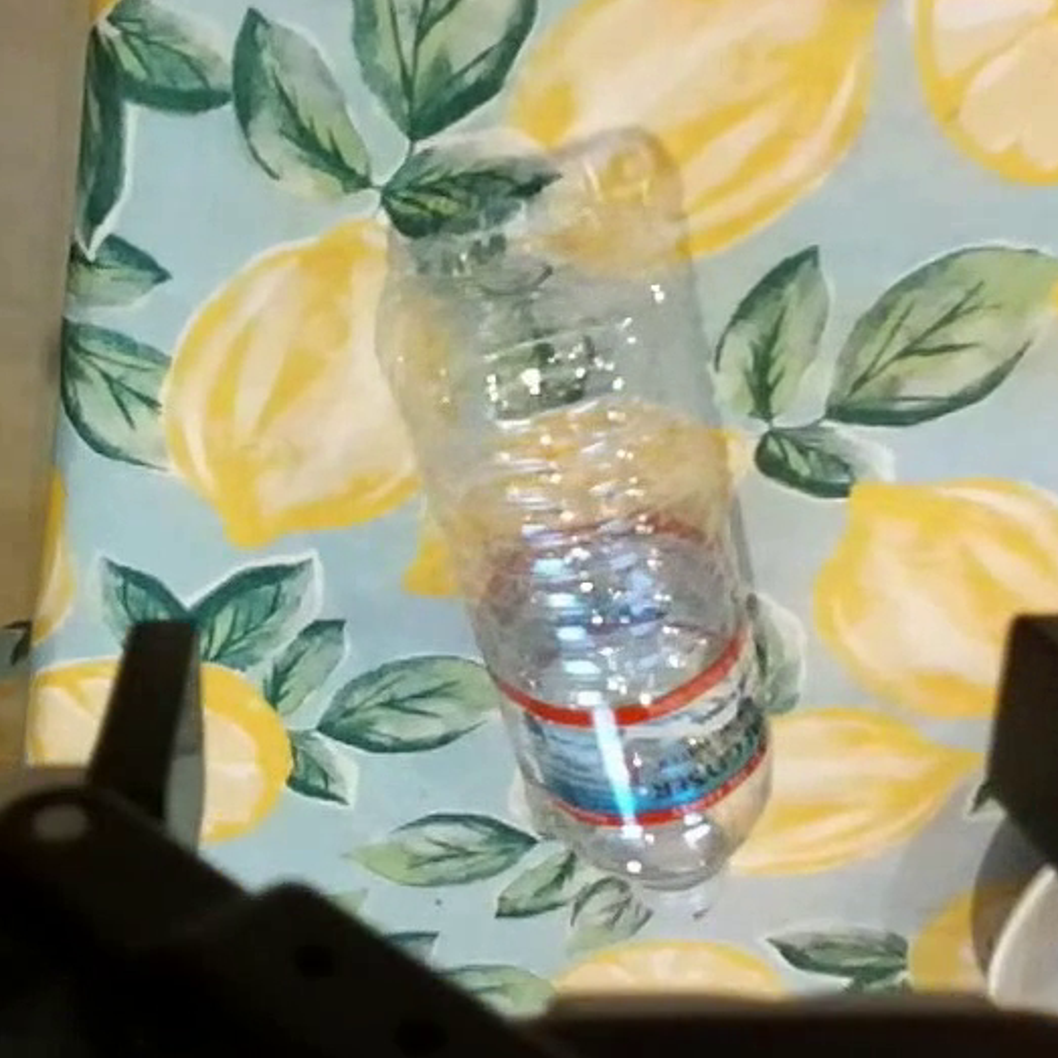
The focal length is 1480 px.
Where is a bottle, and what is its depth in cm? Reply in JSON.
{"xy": [539, 332], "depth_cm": 33.9}
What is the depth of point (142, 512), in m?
0.37
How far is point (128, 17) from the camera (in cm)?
30.2
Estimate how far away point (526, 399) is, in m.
0.35
